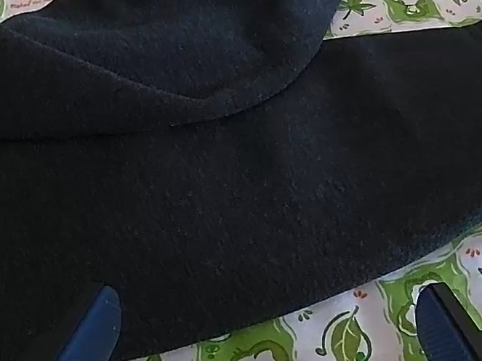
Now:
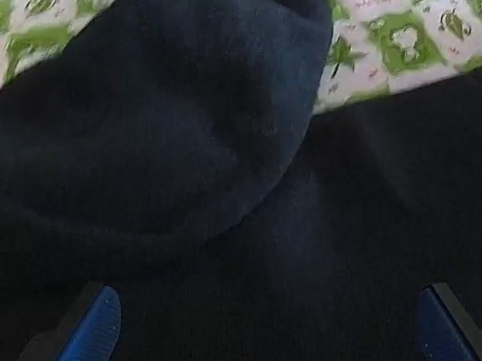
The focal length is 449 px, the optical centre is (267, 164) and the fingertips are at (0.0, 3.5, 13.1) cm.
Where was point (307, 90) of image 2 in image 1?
[323, 17]
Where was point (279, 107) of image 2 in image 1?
[299, 22]
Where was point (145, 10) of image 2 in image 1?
out of view
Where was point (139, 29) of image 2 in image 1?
out of view
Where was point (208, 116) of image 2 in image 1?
[240, 22]
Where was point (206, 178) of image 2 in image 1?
[235, 66]
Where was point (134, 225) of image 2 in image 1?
[172, 91]
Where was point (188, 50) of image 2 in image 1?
out of view
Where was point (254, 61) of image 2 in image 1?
out of view
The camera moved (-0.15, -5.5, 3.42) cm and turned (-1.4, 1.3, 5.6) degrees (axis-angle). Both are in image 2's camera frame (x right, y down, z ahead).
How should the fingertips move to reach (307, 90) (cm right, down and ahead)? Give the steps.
Same point in image 1: (323, 17)
Lens distortion: too large to triangulate
Depth ≈ 19.8 cm
Right of the camera = (x − centre x) × depth / focal length = (307 − 267) × 19.8 / 449 = 1.8 cm
Down from the camera = (y − centre y) × depth / focal length = (90 − 164) × 19.8 / 449 = -3.3 cm
Offset = (right, down, depth) − fingertips = (1.8, -3.3, 19.8) − (0.0, 3.5, 13.1) = (1.8, -6.8, 6.7) cm
Between the fingers? no
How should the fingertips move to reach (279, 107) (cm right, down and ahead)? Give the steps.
Same point in image 1: (299, 22)
Lens distortion: small
Corrected for the turn = (299, 22) rotated by (1.4, -1.3, -5.6) degrees = (274, 8)
Disparity in y = 8 − 107 = -99 px
Pixels from centre = 8 − 164 = -156 px
Depth = (focal length × move down − pixels from centre × move ahead) / disparity = (449 × (-5.5) − (-156) × 3.42) / (-99) = (-2469.5 − (-533.52)) / (-99) = -1935.98 / (-99) = 19.6 cm
Right of the camera = (x − centre x) × depth / focal length = (279 − 267) × 19.6 / 449 = 0.5 cm
Down from the camera = (y − centre y) × depth / focal length = (107 − 164) × 19.6 / 449 = -2.5 cm
Offset = (right, down, depth) − fingertips = (0.5, -2.5, 19.6) − (0.0, 3.5, 13.1) = (0.5, -6.0, 6.5) cm
Between the fingers? no
